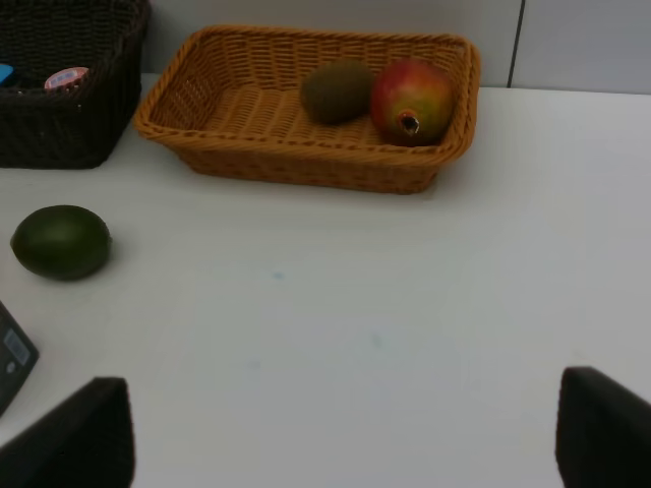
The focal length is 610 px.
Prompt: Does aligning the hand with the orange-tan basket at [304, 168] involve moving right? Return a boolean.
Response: False

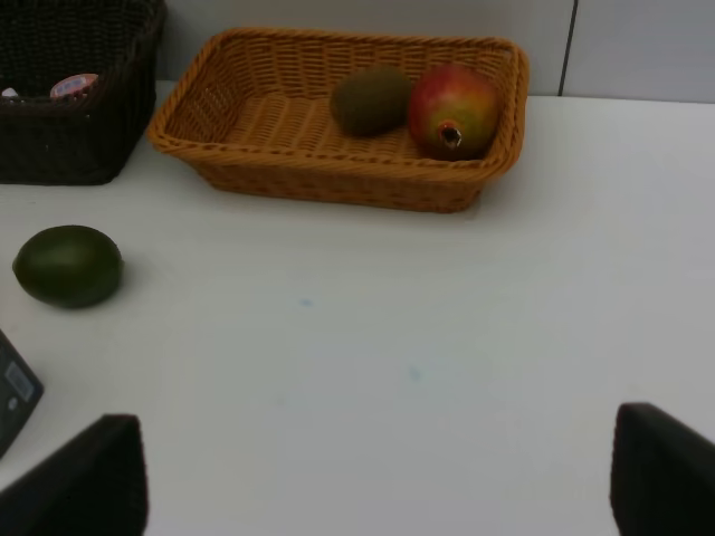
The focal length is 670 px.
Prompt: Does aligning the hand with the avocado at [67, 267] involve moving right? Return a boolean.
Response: False

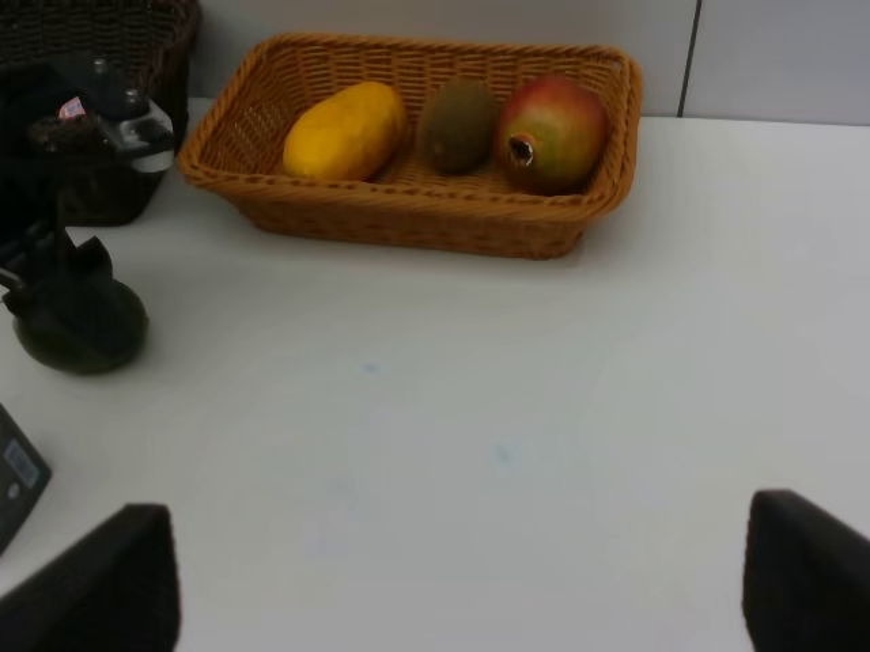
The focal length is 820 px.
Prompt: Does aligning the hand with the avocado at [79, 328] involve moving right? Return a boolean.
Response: False

